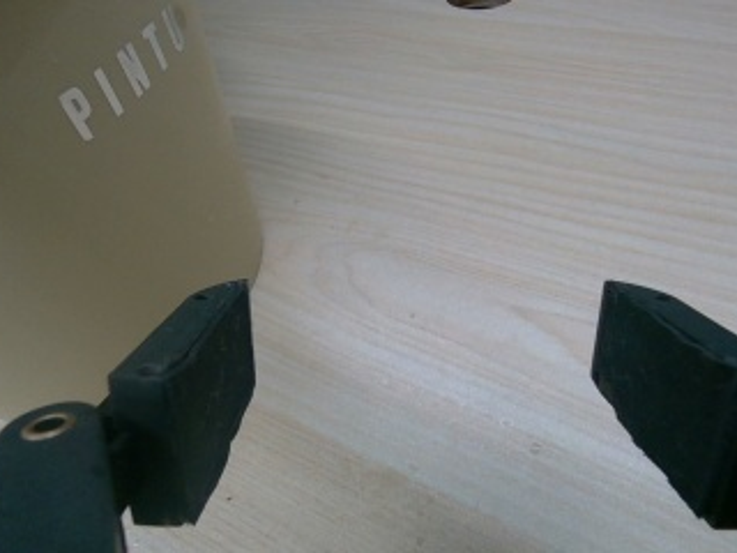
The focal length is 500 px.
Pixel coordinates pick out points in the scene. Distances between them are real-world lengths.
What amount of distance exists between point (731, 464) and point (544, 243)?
13.8 centimetres

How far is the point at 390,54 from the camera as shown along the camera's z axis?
0.314m

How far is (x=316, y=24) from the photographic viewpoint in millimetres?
359

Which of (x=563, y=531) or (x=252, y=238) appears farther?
(x=252, y=238)

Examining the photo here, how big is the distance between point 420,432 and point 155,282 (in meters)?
0.093

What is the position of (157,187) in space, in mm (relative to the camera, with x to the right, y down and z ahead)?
(-59, -25, 141)

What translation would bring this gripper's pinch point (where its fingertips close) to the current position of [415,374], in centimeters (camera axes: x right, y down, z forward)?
(0.5, 2.6, 5.5)

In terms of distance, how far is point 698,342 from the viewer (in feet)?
0.232

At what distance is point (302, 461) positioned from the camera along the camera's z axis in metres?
0.153

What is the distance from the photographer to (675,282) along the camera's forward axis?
17.7cm

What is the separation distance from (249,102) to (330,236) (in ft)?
0.430

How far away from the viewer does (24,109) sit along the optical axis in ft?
0.339

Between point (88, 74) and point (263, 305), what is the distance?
0.102m

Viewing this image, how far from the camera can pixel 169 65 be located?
13.8cm

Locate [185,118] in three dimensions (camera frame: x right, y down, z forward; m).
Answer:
(-0.054, -0.046, 0.148)

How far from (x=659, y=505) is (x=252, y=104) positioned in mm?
273

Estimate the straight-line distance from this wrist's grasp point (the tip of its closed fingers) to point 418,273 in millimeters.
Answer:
84

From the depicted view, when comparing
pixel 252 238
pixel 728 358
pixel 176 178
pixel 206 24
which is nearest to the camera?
pixel 728 358

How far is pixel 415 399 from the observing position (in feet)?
0.529

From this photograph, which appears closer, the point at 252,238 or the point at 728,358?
the point at 728,358

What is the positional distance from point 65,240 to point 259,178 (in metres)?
0.132

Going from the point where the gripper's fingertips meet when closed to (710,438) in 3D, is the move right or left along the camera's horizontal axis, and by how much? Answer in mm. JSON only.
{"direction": "right", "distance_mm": 36}

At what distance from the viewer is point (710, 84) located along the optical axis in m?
0.251

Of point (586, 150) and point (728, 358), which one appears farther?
point (586, 150)

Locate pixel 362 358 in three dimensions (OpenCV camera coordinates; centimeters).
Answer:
(-0.2, 2.8, 17.4)

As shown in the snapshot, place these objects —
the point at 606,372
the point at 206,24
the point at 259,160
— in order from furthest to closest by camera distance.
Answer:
the point at 206,24, the point at 259,160, the point at 606,372

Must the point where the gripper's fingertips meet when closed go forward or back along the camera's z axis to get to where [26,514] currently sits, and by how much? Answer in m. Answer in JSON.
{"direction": "back", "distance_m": 0.063}
